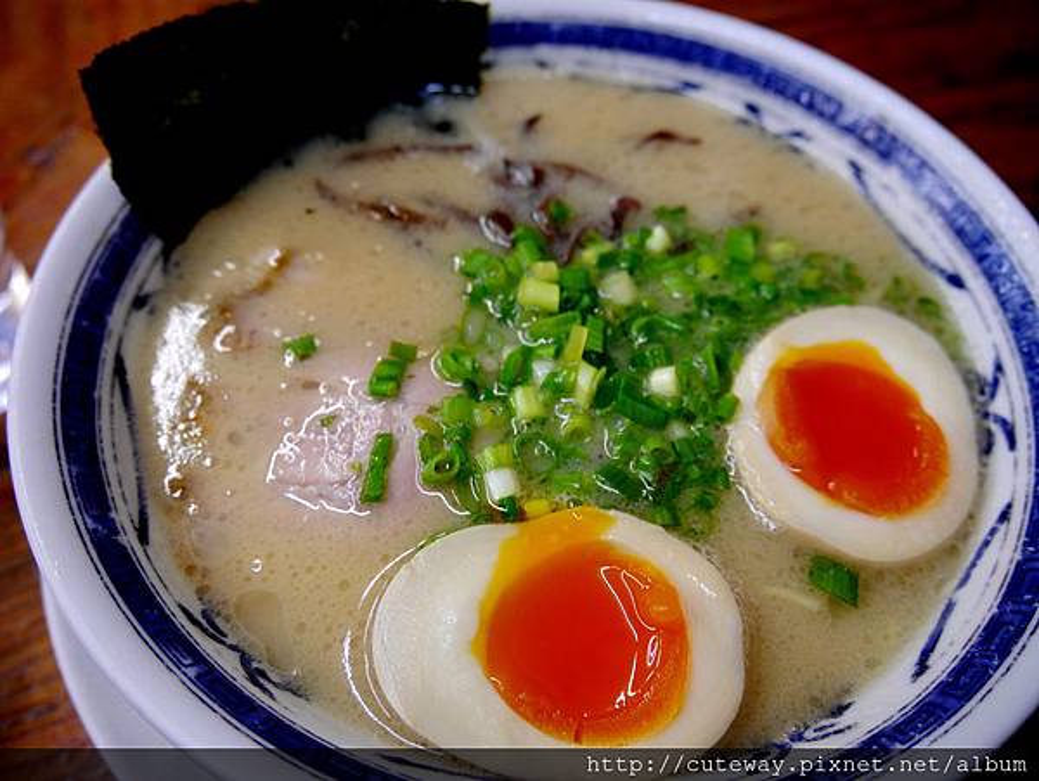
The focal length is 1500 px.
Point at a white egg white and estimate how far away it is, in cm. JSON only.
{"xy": [461, 681], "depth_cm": 21.4}
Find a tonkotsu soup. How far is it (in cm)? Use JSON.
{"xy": [400, 277], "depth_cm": 27.9}
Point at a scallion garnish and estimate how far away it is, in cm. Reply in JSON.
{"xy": [613, 362], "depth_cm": 26.5}
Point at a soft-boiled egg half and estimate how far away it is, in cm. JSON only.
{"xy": [560, 636], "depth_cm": 21.8}
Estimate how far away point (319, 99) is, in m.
0.296
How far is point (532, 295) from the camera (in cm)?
26.7
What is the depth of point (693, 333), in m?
0.270
